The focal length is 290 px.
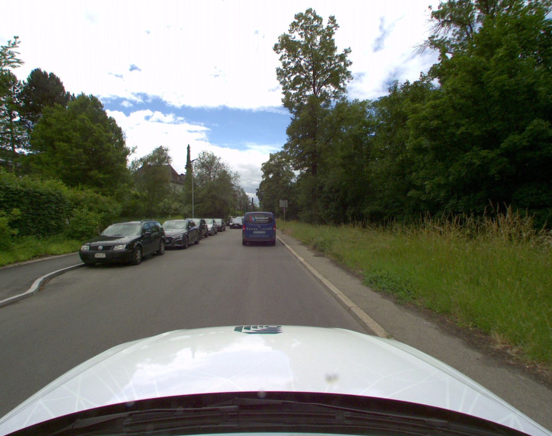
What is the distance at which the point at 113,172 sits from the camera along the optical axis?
23717 mm

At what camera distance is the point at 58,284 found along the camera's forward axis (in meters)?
6.40

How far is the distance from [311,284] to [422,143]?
9986 mm

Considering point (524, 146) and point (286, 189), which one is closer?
point (524, 146)

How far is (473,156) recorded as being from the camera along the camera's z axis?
35.6 feet

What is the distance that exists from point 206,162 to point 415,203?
39.9 meters

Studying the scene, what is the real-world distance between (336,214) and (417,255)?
31367 mm

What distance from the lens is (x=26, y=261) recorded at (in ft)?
28.0

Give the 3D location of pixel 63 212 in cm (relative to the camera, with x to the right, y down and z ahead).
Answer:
(-940, -22, 1211)

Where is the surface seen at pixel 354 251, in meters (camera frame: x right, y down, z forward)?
(2.53, 1.08, 9.77)

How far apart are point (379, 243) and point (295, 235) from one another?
13464 millimetres

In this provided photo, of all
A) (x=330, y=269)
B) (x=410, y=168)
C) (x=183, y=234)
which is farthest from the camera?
(x=410, y=168)

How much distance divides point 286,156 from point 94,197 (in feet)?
61.1

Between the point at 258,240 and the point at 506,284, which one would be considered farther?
the point at 258,240

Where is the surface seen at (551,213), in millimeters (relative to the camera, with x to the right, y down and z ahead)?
(8828, -156, 10075)

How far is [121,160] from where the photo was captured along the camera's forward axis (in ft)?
93.3

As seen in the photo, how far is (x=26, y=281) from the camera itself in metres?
6.38

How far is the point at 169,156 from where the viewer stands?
107ft

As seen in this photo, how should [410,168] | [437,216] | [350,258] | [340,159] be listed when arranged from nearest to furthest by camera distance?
[350,258] → [437,216] → [410,168] → [340,159]

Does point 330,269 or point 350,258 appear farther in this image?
point 350,258

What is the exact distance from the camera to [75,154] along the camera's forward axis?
21.0m

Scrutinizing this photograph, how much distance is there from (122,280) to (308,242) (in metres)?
10.8

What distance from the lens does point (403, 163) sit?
22.8 metres
